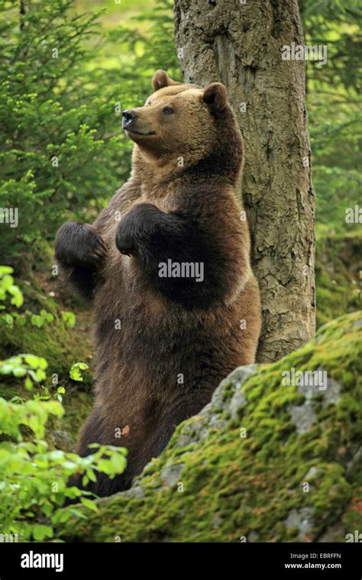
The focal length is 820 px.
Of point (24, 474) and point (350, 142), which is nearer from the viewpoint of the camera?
point (24, 474)

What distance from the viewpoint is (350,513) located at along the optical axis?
3.88 meters

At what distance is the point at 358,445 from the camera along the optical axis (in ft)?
13.2

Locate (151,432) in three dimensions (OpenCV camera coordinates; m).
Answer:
(-0.22, 1.07, 6.17)

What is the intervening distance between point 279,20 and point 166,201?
1.91 m

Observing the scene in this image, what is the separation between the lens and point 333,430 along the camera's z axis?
406 cm

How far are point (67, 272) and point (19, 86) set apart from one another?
2321mm

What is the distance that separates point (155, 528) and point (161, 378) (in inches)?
77.7

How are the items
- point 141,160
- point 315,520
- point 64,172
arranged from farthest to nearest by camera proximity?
1. point 64,172
2. point 141,160
3. point 315,520

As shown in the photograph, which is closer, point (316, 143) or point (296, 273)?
point (296, 273)

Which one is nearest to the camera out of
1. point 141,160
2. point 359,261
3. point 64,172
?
point 141,160

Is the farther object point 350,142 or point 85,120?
point 350,142

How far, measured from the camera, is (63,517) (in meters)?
4.03

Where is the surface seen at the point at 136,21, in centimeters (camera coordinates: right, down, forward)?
(-63, -378, 1159)

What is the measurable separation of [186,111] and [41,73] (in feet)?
7.86

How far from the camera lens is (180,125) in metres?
6.55

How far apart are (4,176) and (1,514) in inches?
185

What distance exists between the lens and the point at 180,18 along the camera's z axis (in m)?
7.24

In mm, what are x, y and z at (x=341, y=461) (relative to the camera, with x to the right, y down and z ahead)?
(791, 843, 4051)

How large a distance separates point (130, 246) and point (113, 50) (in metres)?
13.7

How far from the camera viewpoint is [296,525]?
13.0 feet

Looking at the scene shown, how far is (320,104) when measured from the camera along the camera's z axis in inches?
432

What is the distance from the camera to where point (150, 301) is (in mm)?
6242
